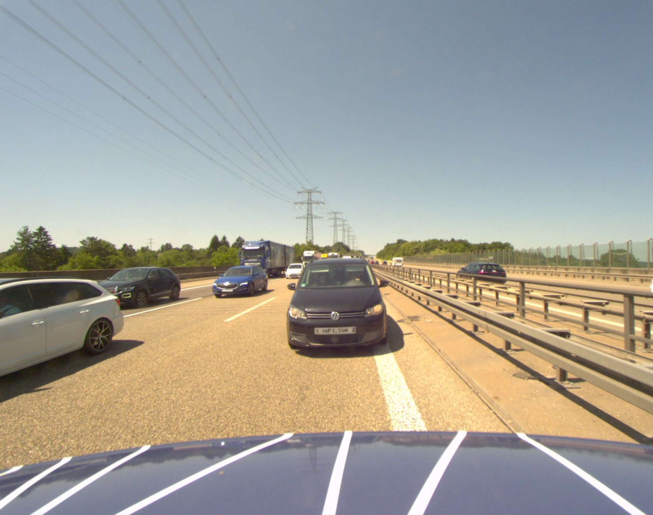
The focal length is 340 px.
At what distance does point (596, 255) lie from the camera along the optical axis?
31.0m

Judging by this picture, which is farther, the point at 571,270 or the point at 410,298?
the point at 571,270

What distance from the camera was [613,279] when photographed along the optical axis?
2868 centimetres

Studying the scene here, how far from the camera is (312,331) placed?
5317 mm

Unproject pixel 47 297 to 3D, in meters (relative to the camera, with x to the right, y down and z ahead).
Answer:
(-4.35, 0.64, 5.61)

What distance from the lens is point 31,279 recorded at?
18.8 meters

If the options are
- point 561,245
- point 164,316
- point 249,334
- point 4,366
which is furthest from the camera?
point 561,245

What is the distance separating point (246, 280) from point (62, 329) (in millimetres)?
10725

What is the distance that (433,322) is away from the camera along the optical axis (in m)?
8.07

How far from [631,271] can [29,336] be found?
37.3 metres

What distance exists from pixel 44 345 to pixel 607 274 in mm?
37022

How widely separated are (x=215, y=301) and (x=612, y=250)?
34.2 meters

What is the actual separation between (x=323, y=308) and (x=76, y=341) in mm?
4071

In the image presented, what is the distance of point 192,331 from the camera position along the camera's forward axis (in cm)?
876

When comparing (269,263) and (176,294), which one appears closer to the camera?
(176,294)

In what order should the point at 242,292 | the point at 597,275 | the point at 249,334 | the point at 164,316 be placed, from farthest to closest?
the point at 597,275 → the point at 242,292 → the point at 164,316 → the point at 249,334

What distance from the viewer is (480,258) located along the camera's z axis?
60958 millimetres

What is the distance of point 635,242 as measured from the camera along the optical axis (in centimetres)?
2692

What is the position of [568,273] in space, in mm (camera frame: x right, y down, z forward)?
(25686, 1726, 33842)

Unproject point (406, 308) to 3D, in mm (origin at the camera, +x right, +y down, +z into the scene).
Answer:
(2608, 1624, 10606)

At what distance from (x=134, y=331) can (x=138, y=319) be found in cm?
235

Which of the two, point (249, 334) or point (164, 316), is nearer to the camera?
point (249, 334)

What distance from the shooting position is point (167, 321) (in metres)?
10.4
